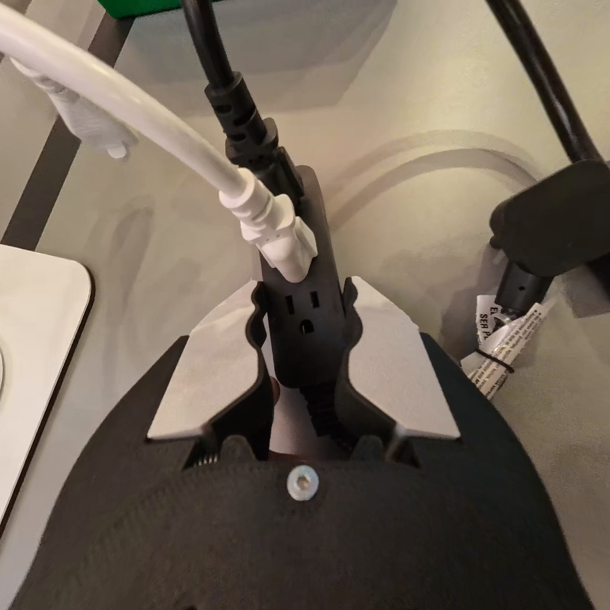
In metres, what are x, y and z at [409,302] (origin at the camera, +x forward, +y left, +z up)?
(0.138, -0.056, 0.001)

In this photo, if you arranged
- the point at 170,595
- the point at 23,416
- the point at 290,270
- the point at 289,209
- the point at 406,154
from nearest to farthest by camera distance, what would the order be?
the point at 170,595, the point at 289,209, the point at 290,270, the point at 406,154, the point at 23,416

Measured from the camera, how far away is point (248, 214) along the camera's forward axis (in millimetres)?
87

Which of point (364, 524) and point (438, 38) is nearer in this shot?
point (364, 524)

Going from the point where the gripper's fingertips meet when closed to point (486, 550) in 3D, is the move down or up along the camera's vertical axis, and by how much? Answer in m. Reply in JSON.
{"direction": "down", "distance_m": 0.050}

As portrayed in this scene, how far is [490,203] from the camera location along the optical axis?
0.456ft

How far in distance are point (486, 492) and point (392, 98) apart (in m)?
0.21

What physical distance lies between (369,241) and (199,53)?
0.11 m

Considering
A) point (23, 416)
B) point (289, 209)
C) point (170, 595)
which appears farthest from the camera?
point (23, 416)

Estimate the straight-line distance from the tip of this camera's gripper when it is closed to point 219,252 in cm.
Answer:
7.1

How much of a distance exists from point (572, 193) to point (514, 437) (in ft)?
0.29

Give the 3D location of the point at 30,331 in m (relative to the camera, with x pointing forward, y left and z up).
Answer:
(0.193, 0.207, -0.020)

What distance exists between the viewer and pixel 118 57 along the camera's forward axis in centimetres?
24.6

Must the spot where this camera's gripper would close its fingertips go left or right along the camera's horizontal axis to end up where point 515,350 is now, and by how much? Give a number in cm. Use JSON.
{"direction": "right", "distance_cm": 8.4}

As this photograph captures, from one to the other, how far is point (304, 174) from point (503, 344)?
12.4 cm

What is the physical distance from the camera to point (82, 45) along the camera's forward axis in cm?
26.6

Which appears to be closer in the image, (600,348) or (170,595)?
(170,595)

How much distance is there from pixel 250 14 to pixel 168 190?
0.553ft

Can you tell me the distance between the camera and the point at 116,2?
0.24 m

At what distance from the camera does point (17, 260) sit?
21.3cm

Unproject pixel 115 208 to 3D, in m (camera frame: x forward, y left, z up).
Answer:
(0.205, 0.151, 0.077)

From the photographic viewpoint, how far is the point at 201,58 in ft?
0.25

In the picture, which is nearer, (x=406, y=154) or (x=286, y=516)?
(x=286, y=516)

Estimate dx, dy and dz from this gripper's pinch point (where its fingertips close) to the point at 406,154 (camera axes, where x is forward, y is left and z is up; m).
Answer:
(0.014, -0.062, 0.081)

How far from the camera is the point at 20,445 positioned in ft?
0.57

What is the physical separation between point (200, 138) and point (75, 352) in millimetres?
195

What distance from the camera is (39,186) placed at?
0.765ft
